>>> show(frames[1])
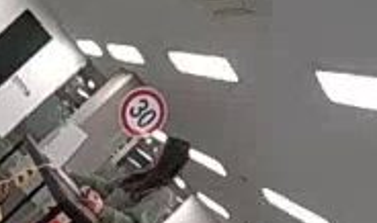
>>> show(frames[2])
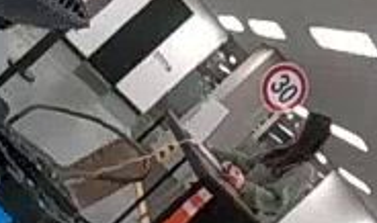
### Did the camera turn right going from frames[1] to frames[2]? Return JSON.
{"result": "no"}

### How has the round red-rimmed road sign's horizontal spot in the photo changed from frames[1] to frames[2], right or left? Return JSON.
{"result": "right"}

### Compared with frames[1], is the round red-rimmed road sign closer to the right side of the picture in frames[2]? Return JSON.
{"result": "yes"}

